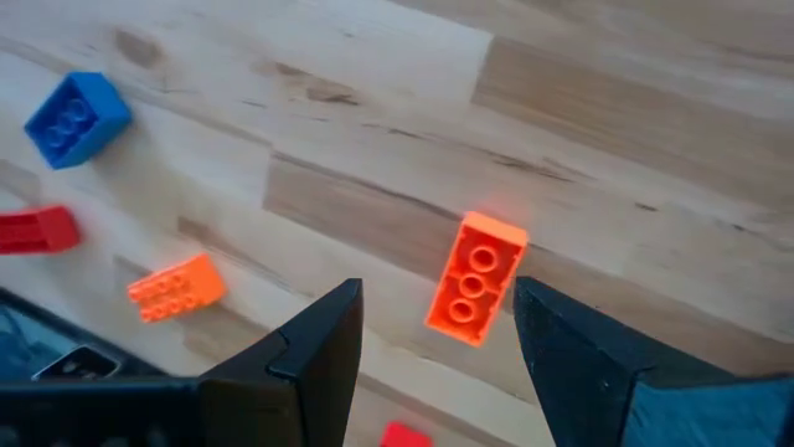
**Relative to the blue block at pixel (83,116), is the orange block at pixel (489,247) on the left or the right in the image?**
right

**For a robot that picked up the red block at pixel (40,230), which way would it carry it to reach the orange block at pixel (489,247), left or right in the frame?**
right

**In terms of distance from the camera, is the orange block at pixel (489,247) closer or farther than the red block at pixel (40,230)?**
closer

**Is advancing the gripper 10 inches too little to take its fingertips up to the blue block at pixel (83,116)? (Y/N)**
N

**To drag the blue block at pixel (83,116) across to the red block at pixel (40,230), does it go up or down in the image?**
down

